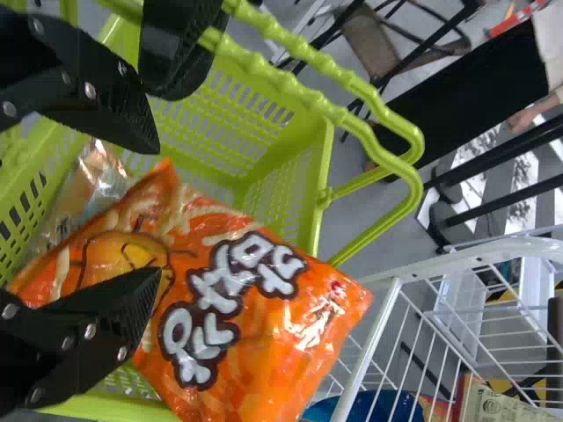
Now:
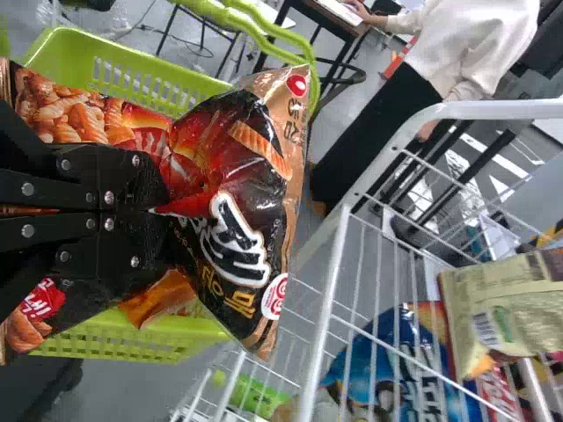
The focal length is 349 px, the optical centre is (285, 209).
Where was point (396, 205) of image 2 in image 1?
[443, 191]
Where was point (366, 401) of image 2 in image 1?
out of view
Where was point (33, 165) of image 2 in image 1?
on the gripper
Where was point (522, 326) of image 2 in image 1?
out of view
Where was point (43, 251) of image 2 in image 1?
on the gripper
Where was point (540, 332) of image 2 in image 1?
out of view
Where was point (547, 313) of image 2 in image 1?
out of view
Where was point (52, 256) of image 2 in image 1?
on the gripper
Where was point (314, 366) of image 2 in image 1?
out of view
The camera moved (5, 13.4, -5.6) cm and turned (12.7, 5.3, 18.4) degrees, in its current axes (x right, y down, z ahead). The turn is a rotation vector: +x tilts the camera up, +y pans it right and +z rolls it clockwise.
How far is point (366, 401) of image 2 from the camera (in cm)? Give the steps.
In image 1: out of view, so can't triangulate
Depth ≈ 39.2 cm
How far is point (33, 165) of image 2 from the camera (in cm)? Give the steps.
In image 1: it moves with the camera, so can't triangulate
Depth ≈ 10.4 cm
